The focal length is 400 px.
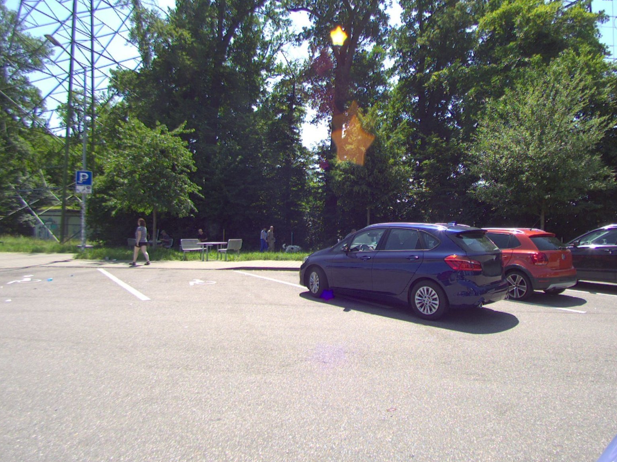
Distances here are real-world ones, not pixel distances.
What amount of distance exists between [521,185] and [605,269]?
376 inches

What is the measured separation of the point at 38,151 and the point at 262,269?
66.9m

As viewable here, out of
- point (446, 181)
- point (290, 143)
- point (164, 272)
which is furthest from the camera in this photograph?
point (290, 143)

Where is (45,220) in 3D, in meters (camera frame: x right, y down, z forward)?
(-25.05, -1.04, 38.76)

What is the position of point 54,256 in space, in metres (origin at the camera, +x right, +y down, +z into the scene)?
(-11.33, 1.07, 18.13)

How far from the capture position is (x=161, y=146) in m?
18.3

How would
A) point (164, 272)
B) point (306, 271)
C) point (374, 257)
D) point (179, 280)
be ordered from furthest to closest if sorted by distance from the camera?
point (164, 272)
point (179, 280)
point (306, 271)
point (374, 257)

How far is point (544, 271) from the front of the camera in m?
7.79

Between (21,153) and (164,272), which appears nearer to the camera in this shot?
(164,272)

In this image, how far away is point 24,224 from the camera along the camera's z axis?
4604 centimetres

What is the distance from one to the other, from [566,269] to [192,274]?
9792 mm

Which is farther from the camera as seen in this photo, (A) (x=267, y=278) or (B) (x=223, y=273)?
(B) (x=223, y=273)

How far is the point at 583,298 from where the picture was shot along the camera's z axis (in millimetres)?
8100

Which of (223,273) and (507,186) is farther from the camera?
(507,186)

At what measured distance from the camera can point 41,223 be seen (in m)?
39.1

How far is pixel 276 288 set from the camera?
9.46m

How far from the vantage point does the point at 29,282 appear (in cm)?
1040

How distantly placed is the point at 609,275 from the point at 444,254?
570cm

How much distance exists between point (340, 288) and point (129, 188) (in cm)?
1318

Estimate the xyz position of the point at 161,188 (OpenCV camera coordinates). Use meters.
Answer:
(-6.54, -1.84, 17.87)

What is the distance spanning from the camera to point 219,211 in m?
27.3

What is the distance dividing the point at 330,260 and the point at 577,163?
41.6 feet

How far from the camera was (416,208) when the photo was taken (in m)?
25.2
